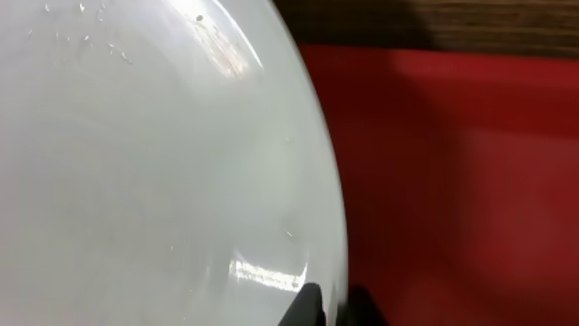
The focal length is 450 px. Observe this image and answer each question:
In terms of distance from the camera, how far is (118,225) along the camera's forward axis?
137 millimetres

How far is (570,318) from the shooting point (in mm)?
98

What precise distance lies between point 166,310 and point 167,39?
0.074 m

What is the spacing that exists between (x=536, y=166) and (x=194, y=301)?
0.095 meters

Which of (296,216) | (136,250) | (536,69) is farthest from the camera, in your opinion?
(136,250)

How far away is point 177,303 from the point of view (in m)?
0.130

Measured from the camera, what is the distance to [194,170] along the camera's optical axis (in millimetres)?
121

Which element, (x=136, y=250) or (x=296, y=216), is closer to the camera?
(x=296, y=216)

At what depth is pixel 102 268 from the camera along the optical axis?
14.1cm

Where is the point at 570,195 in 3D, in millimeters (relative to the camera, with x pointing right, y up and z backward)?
(64, -8, -96)

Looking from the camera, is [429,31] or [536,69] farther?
[429,31]

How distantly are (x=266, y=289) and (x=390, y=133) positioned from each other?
5.0cm

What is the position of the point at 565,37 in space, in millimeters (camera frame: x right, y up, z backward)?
(64, 29, -96)

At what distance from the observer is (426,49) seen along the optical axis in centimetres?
10.8

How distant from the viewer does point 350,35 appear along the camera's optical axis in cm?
11.6

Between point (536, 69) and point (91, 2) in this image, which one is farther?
point (91, 2)

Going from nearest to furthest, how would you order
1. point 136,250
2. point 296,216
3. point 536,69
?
point 536,69
point 296,216
point 136,250

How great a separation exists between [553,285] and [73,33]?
13.7 cm

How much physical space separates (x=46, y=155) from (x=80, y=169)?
0.042 feet

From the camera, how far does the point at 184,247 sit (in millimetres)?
127

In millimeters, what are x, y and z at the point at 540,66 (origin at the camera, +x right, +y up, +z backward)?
(51, 19, -85)

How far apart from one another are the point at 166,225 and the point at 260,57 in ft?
0.183

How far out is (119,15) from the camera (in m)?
0.117
